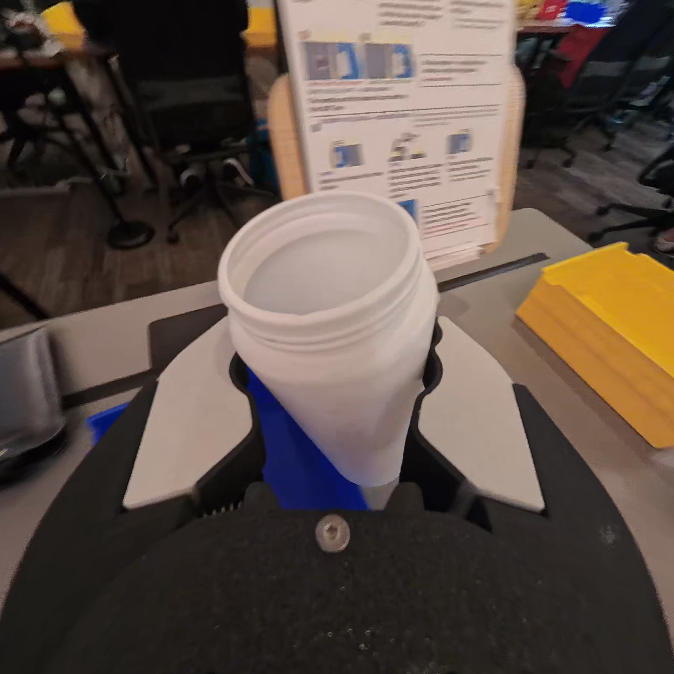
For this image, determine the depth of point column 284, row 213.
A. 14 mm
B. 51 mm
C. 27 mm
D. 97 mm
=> D.
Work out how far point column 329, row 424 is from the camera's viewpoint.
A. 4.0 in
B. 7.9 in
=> A.
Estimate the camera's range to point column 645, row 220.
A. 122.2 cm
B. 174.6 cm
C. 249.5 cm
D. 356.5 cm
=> B.
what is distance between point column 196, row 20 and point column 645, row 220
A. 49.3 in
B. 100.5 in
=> B.
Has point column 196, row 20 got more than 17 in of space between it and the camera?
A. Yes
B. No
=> A.
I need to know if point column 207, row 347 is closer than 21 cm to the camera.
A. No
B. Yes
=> B.
